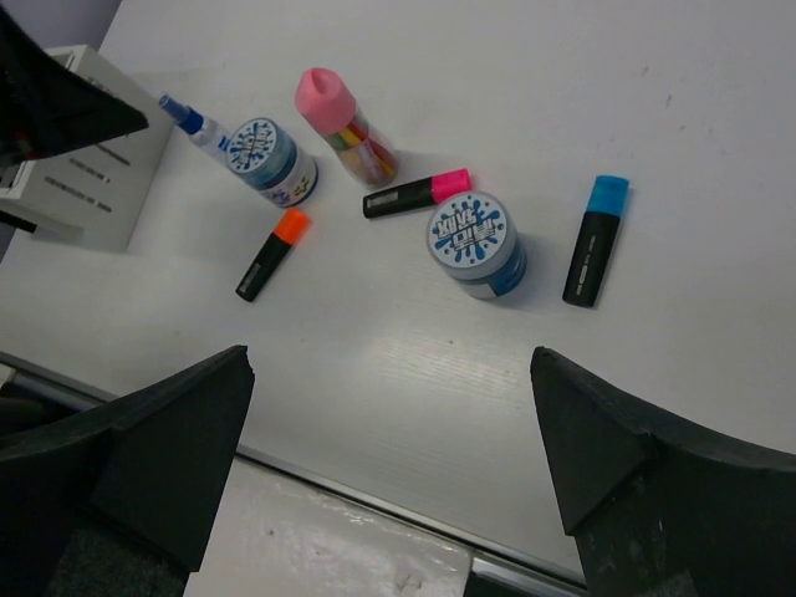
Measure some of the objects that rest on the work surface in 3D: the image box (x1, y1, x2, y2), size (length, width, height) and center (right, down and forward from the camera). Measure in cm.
blue highlighter: [562, 175, 629, 307], [10.5, 2.6, 1.6], [15.3, -4.3, 37.2] cm
pink highlighter: [295, 67, 398, 189], [4.3, 3.2, 12.9], [-3.7, -13.8, 42.4] cm
orange highlighter: [236, 208, 311, 302], [10.4, 2.3, 1.6], [-12.6, -4.3, 49.8] cm

